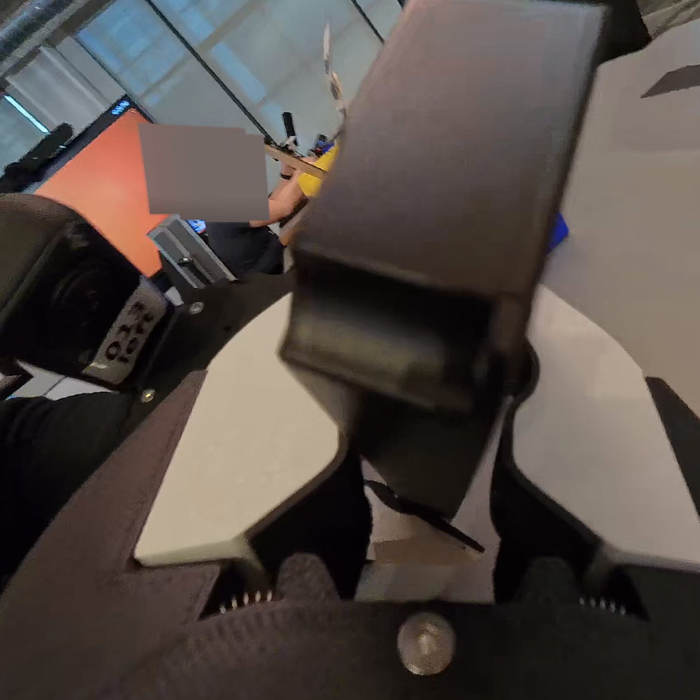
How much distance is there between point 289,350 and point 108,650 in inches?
1.48

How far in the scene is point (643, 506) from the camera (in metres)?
0.063

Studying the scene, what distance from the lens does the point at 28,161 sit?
131.34 inches

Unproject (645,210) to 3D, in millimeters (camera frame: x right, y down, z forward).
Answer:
(240, -114, 343)

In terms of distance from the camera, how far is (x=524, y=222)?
45mm

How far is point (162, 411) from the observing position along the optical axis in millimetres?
88

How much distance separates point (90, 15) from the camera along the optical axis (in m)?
4.373

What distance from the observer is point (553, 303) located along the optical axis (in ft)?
0.345

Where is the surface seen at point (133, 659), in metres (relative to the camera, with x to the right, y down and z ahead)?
(-0.022, 0.033, 0.058)

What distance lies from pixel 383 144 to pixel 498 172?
14mm

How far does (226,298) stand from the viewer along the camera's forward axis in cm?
21.5

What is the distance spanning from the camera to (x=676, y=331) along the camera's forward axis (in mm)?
245

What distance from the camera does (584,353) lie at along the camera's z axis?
0.090 metres

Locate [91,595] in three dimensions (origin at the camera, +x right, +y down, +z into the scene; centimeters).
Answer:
(-2.9, 2.9, 6.4)

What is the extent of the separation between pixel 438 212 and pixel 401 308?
0.035ft

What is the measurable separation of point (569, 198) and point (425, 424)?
485mm
